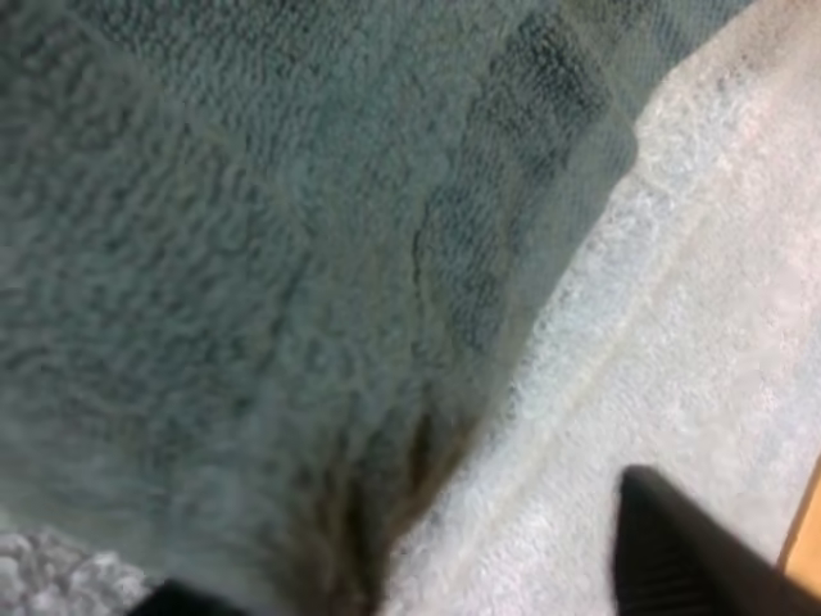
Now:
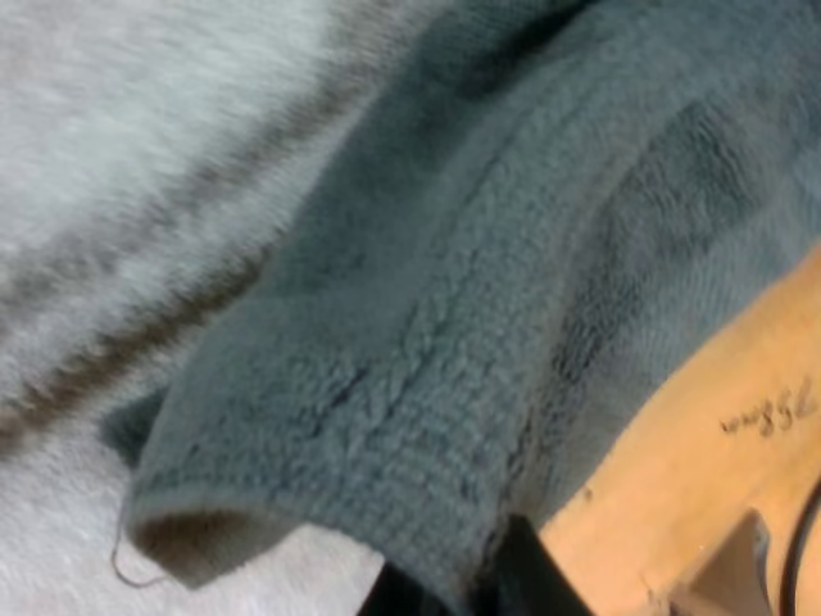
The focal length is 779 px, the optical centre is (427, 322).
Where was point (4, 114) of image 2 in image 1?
out of view
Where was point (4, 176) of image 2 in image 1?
out of view
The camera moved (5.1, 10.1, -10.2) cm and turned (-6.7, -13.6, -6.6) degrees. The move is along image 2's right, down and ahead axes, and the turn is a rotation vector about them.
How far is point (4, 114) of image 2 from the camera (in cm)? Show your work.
Same point in image 1: out of view, so can't triangulate
Depth ≈ 20.6 cm
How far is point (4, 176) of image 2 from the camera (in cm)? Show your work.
Same point in image 1: out of view, so can't triangulate
Depth ≈ 20.9 cm
